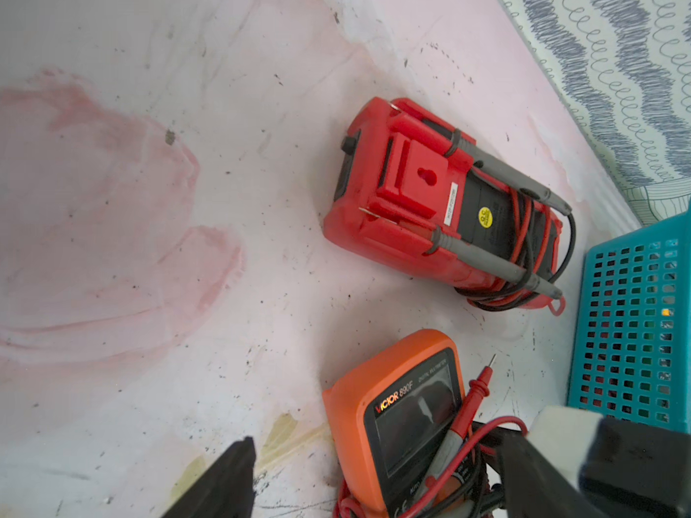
[request] In gripper coordinates, how is the red multimeter at pixel (424, 213) offset from the fingertips?
[reply] 25 mm right, 31 mm up, 115 mm forward
[request] How far ahead, along the approach direction, is the orange multimeter at pixel (364, 393) from the gripper fingers?
[reply] 54 mm
[request] if the hand moves 100 mm straight ahead, does it still fall short of the teal basket at pixel (639, 331)
[reply] Yes
[request] What's the horizontal offset of the orange multimeter at pixel (364, 393) from the tool tip in this view?
[reply] 8 mm left
